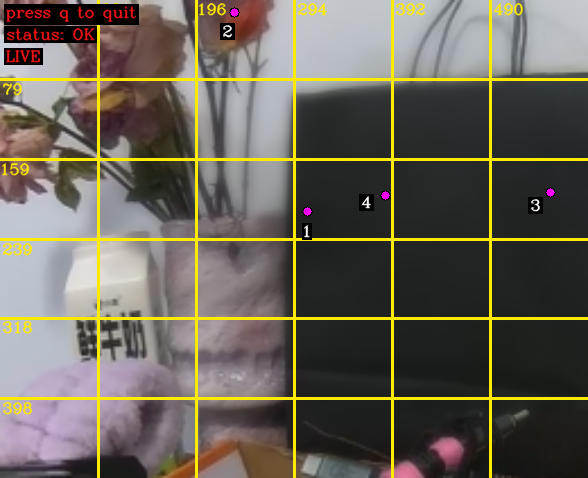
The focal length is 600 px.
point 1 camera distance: 41.9cm
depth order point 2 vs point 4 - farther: point 4
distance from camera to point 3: 32.4cm
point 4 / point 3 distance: 10.8cm
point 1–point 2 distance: 15.8cm
